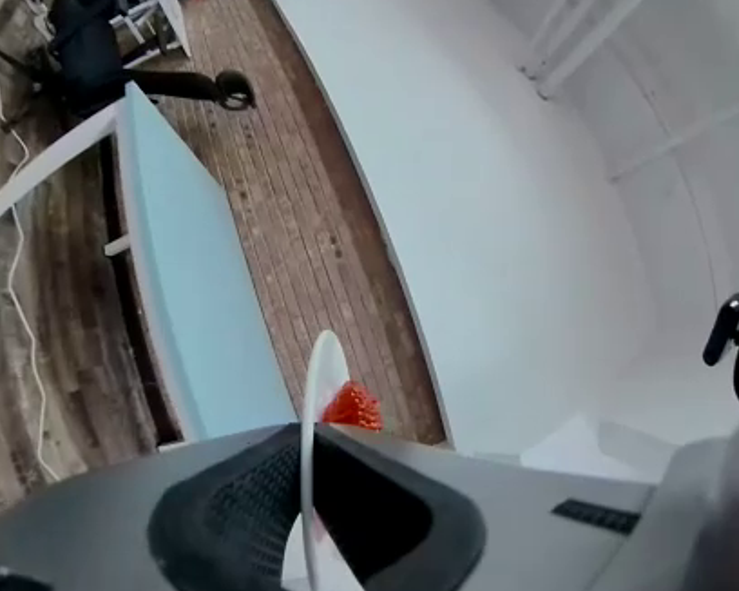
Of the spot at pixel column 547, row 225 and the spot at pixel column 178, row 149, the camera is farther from the spot at pixel column 547, row 225.
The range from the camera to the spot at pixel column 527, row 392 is 1.26 meters.
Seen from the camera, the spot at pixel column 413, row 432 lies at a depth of 1.29 meters.
